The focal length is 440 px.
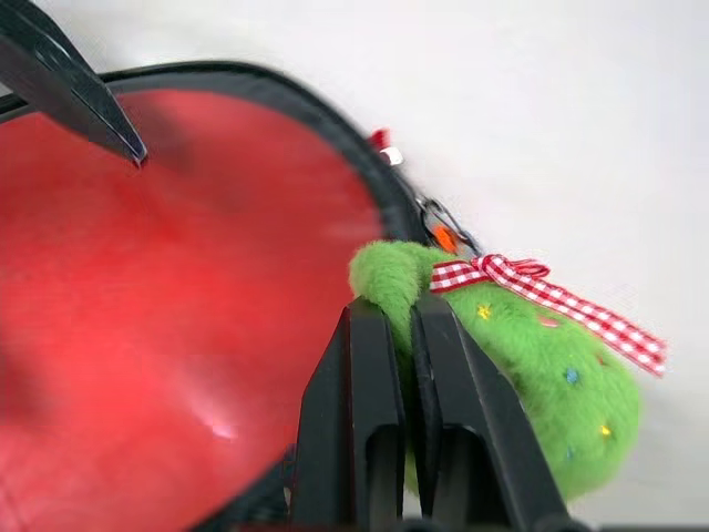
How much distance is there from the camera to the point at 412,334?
79 millimetres

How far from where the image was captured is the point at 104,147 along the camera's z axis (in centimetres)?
12.8

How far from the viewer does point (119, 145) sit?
0.12 m

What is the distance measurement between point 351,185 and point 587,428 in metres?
0.11

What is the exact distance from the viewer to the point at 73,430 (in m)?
0.12

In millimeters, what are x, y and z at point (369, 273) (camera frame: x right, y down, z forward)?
(4, 2, 93)

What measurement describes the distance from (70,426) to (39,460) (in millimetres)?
10

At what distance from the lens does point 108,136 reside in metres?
0.12

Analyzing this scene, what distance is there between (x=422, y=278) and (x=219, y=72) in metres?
0.14

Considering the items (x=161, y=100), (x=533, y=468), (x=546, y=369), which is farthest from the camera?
(x=161, y=100)

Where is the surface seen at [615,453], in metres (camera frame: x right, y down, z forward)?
(0.056, 0.040, 0.090)

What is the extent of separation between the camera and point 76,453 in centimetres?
11.5

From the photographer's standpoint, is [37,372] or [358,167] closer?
[37,372]

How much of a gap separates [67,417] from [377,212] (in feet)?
0.38

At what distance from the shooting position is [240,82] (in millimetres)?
185

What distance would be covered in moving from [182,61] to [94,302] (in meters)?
0.11

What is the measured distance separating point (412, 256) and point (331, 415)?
4.6 centimetres

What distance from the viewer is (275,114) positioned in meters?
0.18

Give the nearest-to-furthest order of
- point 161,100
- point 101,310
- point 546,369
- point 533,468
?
point 533,468
point 546,369
point 101,310
point 161,100

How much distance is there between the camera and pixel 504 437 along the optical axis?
0.06m

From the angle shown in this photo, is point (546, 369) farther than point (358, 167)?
No

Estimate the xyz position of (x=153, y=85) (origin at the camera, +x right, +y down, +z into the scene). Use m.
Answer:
(-0.081, -0.074, 0.177)

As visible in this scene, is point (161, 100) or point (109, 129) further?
point (161, 100)
